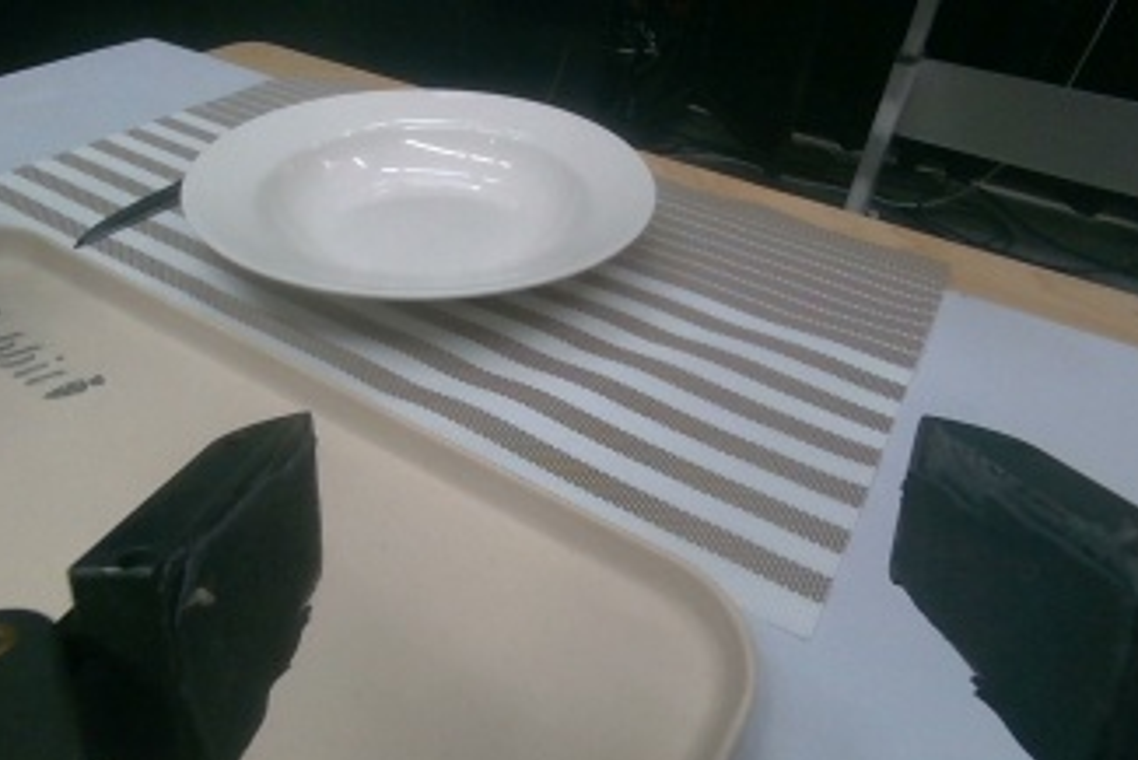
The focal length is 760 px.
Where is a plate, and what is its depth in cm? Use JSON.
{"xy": [393, 194], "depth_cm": 39.4}
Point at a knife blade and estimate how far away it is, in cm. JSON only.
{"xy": [162, 201], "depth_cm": 38.8}
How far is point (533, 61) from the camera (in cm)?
152.3
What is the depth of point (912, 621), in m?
0.225
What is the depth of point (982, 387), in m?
0.311
